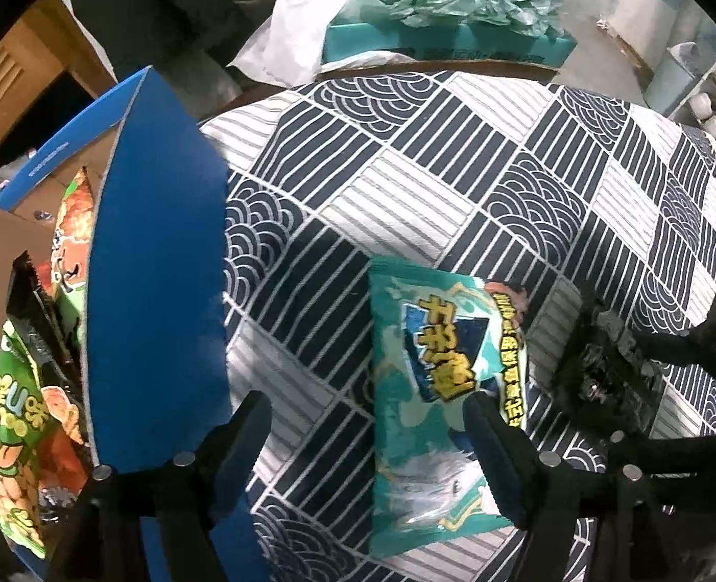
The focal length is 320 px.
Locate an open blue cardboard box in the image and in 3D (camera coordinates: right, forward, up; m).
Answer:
(159, 300), at (-0.086, 0.116, -0.003)

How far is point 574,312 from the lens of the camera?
0.582 ft

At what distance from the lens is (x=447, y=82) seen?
0.645ft

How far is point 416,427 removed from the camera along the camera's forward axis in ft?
0.455

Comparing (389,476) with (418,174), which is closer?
(389,476)

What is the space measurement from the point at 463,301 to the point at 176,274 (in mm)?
143

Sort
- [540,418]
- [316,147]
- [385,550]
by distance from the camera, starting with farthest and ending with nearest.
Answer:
[316,147], [540,418], [385,550]

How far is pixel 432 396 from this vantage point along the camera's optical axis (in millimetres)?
142

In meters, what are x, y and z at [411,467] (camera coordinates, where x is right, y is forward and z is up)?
(0.026, 0.135, -0.086)

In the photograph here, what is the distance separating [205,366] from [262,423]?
6.5 centimetres

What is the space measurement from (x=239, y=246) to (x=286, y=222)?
0.037 m

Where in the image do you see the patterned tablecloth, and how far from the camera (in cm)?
[470,171], 19.6 cm

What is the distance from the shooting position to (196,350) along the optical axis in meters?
0.141

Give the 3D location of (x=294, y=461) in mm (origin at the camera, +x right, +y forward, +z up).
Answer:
(-36, 152, -94)

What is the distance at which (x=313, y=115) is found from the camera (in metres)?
0.198

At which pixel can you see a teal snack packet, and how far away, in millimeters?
(435,375), 144 millimeters

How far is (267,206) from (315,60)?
0.217m

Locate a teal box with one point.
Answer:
(444,44)

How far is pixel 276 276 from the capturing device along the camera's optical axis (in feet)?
0.577

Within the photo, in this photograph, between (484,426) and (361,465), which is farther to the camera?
(361,465)

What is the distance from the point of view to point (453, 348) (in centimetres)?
14.6
